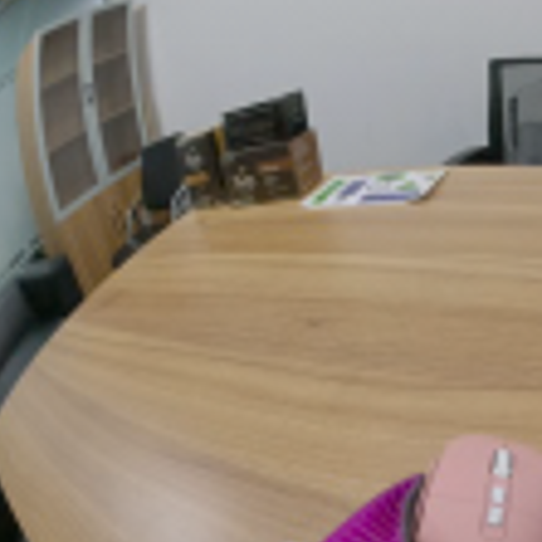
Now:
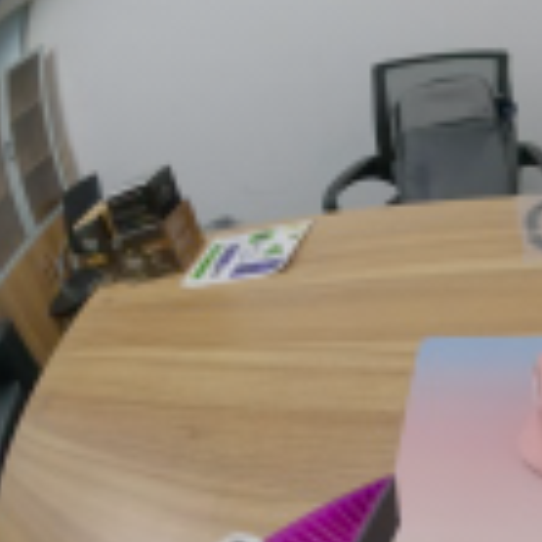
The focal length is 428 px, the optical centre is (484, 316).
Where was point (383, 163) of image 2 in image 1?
[494, 153]
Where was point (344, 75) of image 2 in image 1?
[454, 71]
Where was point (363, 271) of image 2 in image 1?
[513, 207]
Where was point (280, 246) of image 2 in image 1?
[415, 184]
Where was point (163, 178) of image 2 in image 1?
[294, 100]
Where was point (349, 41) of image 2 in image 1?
[461, 38]
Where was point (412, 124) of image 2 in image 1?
[528, 118]
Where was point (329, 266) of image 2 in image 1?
[474, 201]
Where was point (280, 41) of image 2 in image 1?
[392, 29]
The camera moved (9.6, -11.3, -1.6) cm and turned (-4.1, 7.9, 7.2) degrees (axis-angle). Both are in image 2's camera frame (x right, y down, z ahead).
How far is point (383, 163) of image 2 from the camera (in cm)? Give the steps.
In image 1: (494, 153)
Lens distortion: too large to triangulate
Depth by eye ~ 118.9 cm
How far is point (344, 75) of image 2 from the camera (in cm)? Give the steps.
In image 1: (454, 71)
Lens distortion: too large to triangulate
Depth by eye ~ 142.3 cm
